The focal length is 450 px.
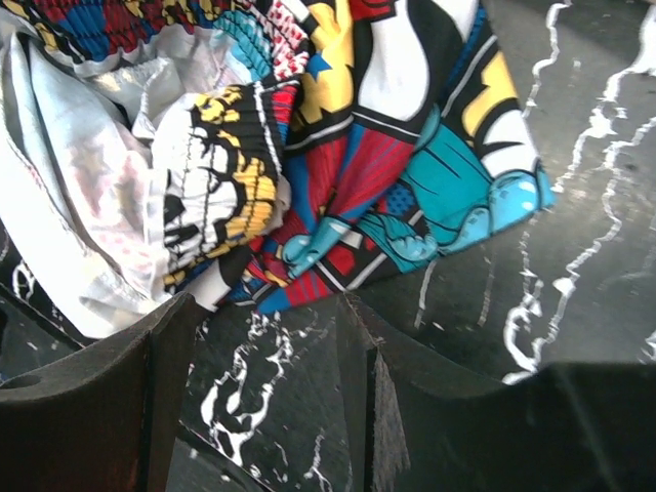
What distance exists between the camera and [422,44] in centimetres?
18.8

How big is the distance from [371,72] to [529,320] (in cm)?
13.3

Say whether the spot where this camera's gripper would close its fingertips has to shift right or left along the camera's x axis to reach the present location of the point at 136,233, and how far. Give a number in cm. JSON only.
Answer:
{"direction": "left", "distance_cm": 5.8}

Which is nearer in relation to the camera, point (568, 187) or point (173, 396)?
point (173, 396)

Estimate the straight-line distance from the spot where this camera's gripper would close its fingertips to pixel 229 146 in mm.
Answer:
74

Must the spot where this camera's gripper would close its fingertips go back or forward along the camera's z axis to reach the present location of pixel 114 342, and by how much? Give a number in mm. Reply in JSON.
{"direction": "back", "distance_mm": 53}

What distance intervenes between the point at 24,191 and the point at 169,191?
7.3 centimetres

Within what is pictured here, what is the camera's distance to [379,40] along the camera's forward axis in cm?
19.4

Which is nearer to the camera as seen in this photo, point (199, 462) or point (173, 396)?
point (173, 396)

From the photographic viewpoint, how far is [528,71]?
20.7 cm

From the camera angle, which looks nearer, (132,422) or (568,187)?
(132,422)

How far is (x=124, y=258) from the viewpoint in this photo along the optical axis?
0.595 ft

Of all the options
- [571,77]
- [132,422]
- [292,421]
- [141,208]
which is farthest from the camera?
[292,421]

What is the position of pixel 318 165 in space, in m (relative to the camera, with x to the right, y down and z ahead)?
(-0.005, -0.038, 0.212)

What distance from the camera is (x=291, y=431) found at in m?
0.252

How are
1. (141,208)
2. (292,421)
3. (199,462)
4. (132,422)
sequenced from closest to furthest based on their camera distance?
(132,422) → (141,208) → (292,421) → (199,462)

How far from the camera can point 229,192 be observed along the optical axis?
18.7cm

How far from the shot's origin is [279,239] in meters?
0.231

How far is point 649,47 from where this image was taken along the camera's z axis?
0.192m

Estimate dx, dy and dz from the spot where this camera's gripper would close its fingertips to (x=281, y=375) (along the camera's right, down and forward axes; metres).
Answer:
(-0.005, 0.056, 0.106)

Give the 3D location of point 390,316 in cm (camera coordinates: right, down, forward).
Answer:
(3.1, 3.6, 23.1)

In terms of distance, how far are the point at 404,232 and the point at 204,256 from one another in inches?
3.84

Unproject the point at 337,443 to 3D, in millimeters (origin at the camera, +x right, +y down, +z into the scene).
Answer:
(5, 108, 242)

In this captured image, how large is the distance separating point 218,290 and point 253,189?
0.074 meters

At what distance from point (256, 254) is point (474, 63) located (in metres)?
0.138

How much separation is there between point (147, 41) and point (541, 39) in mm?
180

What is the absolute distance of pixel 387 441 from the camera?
7.5 cm
